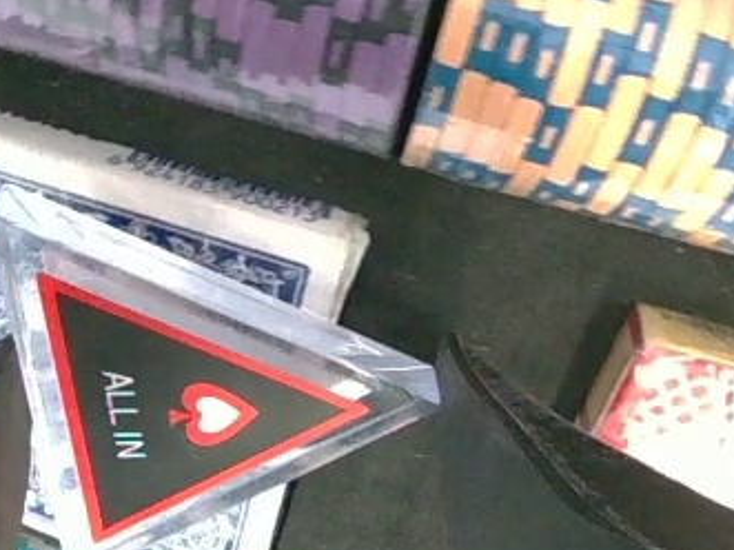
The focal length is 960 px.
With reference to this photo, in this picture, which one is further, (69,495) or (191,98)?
(69,495)

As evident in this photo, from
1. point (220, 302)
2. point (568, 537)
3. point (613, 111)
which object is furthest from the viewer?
point (220, 302)

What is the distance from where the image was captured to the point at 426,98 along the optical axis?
115mm

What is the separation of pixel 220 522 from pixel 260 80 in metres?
0.090

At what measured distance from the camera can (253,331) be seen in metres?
0.137

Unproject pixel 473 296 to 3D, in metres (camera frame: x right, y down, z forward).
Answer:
(0.016, 0.003, 0.148)

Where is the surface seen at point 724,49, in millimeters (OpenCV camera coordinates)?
(38, -24, 109)

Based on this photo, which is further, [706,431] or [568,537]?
[706,431]

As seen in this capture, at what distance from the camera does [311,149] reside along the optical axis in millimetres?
139

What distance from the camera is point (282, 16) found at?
0.112 m

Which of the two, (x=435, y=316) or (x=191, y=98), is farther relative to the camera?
(x=435, y=316)

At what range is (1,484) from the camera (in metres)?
0.119

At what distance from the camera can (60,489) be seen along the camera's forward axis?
0.150 meters

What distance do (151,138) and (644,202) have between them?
2.79 inches

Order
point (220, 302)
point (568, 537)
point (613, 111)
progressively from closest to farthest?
1. point (568, 537)
2. point (613, 111)
3. point (220, 302)

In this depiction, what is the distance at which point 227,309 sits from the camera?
0.447ft

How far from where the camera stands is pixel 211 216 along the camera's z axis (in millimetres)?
141

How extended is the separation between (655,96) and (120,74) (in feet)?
0.219

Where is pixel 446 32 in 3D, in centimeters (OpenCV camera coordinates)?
(0.9, -2.8, 11.0)

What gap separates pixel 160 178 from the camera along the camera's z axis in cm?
14.2

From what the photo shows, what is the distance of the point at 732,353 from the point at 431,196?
0.047 metres

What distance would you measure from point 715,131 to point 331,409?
6.5 centimetres

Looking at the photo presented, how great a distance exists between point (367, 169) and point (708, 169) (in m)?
0.047
